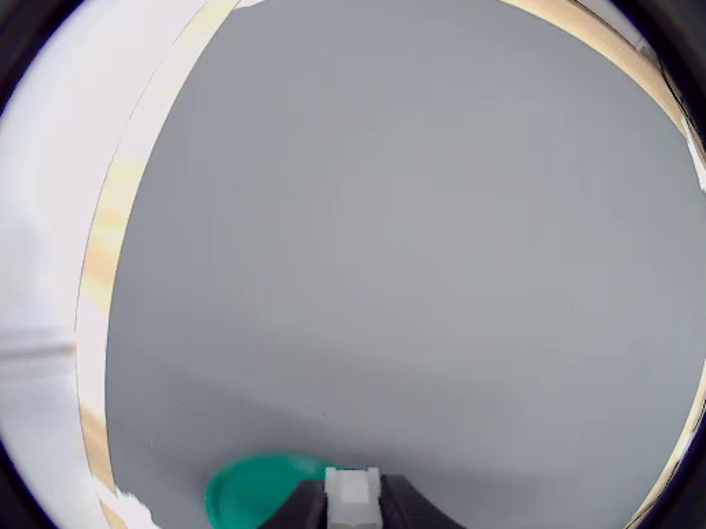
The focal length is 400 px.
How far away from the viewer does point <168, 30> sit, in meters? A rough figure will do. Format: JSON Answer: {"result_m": 0.15}
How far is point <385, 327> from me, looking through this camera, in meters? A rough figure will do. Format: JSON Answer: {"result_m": 0.13}
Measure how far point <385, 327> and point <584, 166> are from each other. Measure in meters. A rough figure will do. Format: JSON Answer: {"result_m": 0.11}
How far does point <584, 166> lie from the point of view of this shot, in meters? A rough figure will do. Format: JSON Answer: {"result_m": 0.13}
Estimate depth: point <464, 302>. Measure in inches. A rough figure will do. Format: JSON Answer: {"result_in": 5}
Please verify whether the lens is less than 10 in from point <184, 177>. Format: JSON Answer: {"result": true}
